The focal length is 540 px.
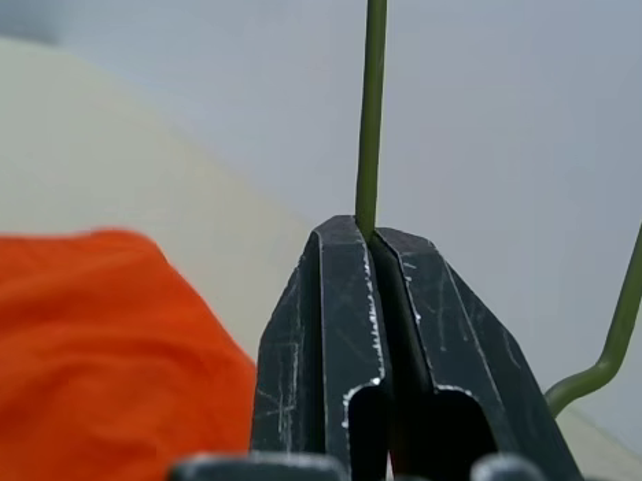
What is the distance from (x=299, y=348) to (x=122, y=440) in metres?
0.215

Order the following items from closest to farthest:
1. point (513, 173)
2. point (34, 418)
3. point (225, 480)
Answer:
point (225, 480)
point (34, 418)
point (513, 173)

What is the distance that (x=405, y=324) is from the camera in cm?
6.8

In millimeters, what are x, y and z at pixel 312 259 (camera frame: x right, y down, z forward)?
(-1, 3, 78)

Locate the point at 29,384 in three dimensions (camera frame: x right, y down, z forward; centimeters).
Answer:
(-13.2, 6.5, 24.8)

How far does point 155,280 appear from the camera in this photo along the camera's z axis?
34.8 centimetres

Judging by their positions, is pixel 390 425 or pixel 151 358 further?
pixel 151 358

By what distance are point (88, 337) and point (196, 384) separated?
6.2cm

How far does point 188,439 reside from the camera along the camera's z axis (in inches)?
10.53

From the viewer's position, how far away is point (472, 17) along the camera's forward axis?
21.27 inches

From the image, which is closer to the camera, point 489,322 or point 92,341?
point 489,322

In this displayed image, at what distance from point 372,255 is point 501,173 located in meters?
0.525

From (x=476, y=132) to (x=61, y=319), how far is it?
1.453 ft

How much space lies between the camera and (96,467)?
23.7 cm

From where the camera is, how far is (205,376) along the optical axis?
0.302m

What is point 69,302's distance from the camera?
11.69 inches

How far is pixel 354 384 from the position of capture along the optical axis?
59mm

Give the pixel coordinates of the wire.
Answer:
(373,45)
